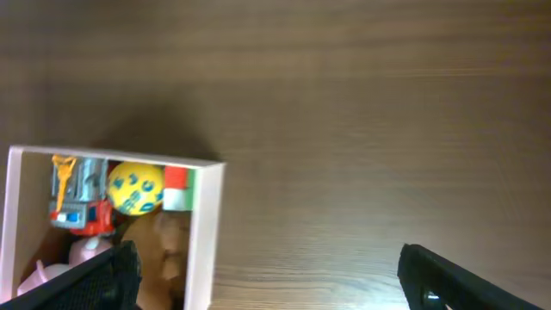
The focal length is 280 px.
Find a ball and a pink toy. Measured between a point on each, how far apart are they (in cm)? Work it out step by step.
Ball: at (136, 179), depth ~ 29.5 cm
Pink toy: at (87, 248), depth ~ 31.7 cm
Difference across the image ~ 10.6 cm
Depth difference = 31.7 - 29.5 = 2.2 cm
Straight-line distance = sqrt(difference across the image**2 + depth difference**2) = sqrt(10.6**2 + 2.2**2) = 10.8 cm
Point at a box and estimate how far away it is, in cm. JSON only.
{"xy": [33, 241], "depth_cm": 29.5}
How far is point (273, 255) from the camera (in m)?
0.360
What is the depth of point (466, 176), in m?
0.353
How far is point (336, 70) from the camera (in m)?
0.358
